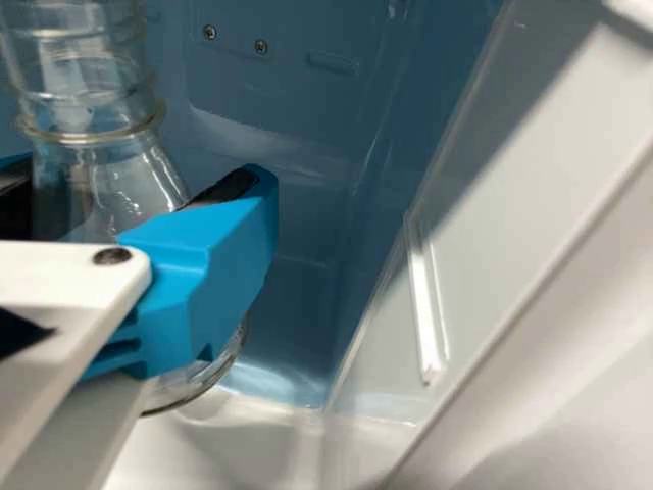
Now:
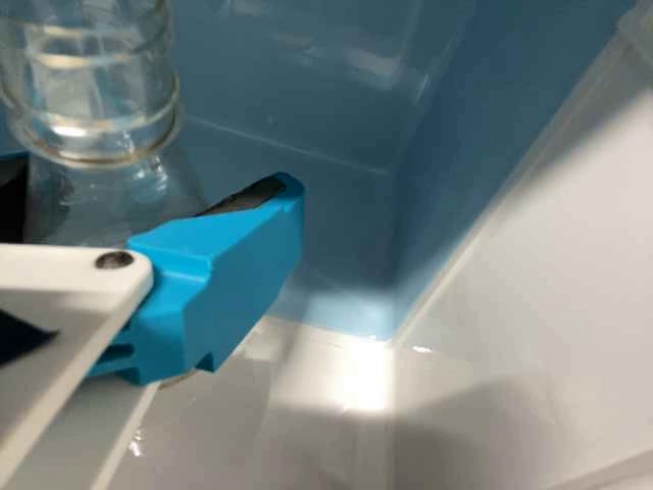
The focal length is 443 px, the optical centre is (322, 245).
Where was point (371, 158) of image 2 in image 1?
[316, 255]
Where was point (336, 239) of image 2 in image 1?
[284, 324]
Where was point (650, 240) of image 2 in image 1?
[407, 345]
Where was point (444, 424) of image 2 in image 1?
[342, 471]
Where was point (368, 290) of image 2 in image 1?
[308, 366]
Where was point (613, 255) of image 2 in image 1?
[398, 352]
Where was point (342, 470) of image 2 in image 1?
out of view
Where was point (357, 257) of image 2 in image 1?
[300, 339]
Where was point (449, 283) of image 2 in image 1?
[351, 362]
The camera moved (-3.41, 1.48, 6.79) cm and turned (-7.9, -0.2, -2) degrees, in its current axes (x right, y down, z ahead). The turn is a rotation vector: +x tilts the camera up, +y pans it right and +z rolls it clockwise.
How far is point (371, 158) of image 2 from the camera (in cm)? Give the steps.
Same point in image 1: (316, 255)
Lens distortion: small
Corrected for the turn = (316, 255) rotated by (7.9, 0.2, 2) degrees = (318, 194)
Parallax in x = 318 - 371 = -53 px
Pixels from centre = 318 - 322 = -4 px
Depth = (focal length × move right - pixels from centre × move ahead) / parallax = (443 × (-3.41) - (-4) × 6.79) / (-53) = (-1510.63 - (-27.16)) / (-53) = -1483.47 / (-53) = 28.0 cm
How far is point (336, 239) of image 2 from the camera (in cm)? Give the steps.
Same point in image 1: (284, 324)
Lens distortion: small
Corrected for the turn = (284, 324) rotated by (7.9, 0.2, 2) degrees = (284, 261)
Parallax in x = 284 - 336 = -52 px
Pixels from centre = 284 - 322 = -38 px
Depth = (focal length × move right - pixels from centre × move ahead) / parallax = (443 × (-3.41) - (-38) × 6.79) / (-52) = (-1510.63 - (-258.02)) / (-52) = -1252.61 / (-52) = 24.1 cm
